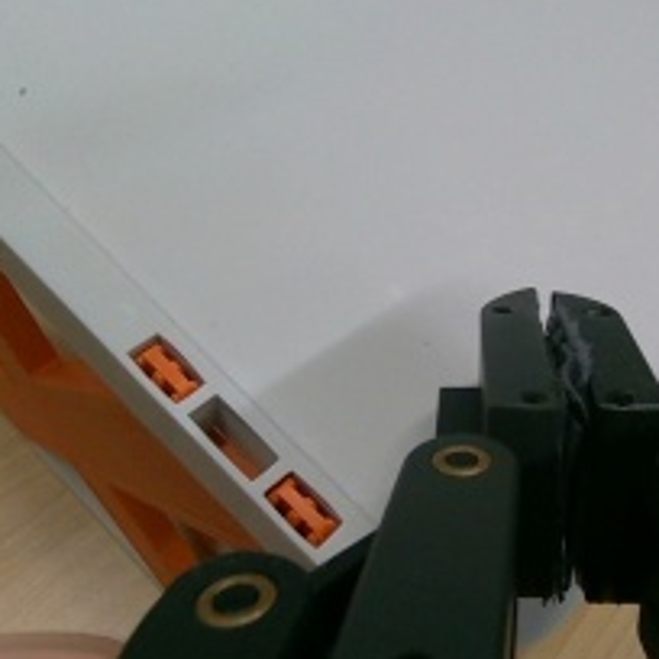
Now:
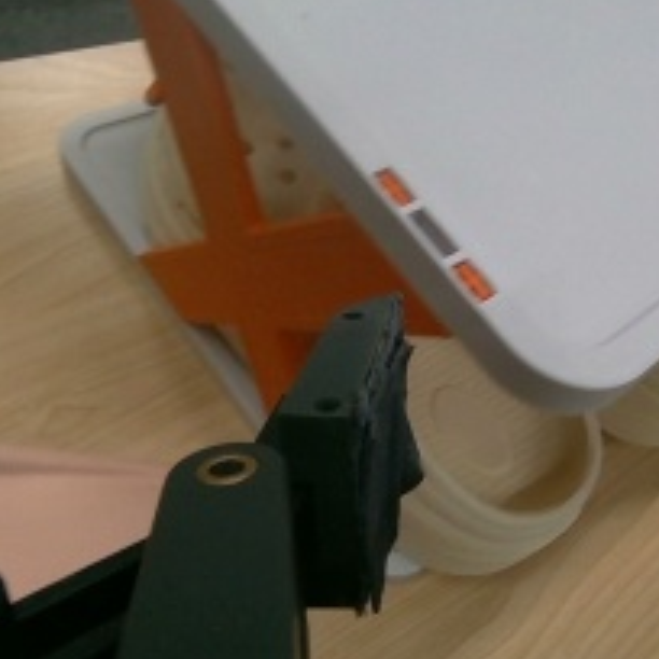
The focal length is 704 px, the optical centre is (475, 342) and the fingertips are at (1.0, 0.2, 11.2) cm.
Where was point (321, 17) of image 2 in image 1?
[51, 88]
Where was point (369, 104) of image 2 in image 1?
[131, 223]
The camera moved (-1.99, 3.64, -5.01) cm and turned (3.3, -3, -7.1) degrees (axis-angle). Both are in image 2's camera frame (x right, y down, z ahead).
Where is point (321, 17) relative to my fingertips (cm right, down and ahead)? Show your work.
Match in image 1: (51, 88)
Lens distortion: small
Without the rotation = (51, 88) rotated by (-3.3, 3, 7.1) degrees = (138, 94)
Shift in x = 138 − 321 = -183 px
Pixels from centre = 138 − 475 = -337 px
Depth = (focal length × move right − pixels from centre × move ahead) / shift = (704 × (-1.99) − (-337) × (-5.01)) / (-183) = (-1400.96 − 1688.37) / (-183) = -3089.33 / (-183) = 16.9 cm
Right of the camera = (x − centre x) × depth / focal length = (321 − 475) × 16.9 / 704 = -3.7 cm
Down from the camera = (y − centre y) × depth / focal length = (17 − 342) × 16.9 / 704 = -7.8 cm
From the fingertips = (right, down, depth) − fingertips = (-3.7, -7.8, 16.9) − (1.0, 0.2, 11.2) = (-4.7, -8.0, 5.7) cm
Is that point where the fingertips would close? no
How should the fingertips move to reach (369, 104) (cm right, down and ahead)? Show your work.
Match in image 1: (131, 223)
Lens distortion: small
Without the rotation = (131, 223) rotated by (-3.3, 3, 7.1) degrees = (193, 229)
Shift in x = 193 − 369 = -176 px
Pixels from centre = 193 − 475 = -282 px
Depth = (focal length × move right − pixels from centre × move ahead) / shift = (704 × (-1.99) − (-282) × (-5.01)) / (-176) = (-1400.96 − 1412.82) / (-176) = -2813.78 / (-176) = 16.0 cm
Right of the camera = (x − centre x) × depth / focal length = (369 − 475) × 16.0 / 704 = -2.4 cm
Down from the camera = (y − centre y) × depth / focal length = (104 − 342) × 16.0 / 704 = -5.4 cm
From the fingertips = (right, down, depth) − fingertips = (-2.4, -5.4, 16.0) − (1.0, 0.2, 11.2) = (-3.4, -5.6, 4.8) cm
Is that point where the fingertips would close? no
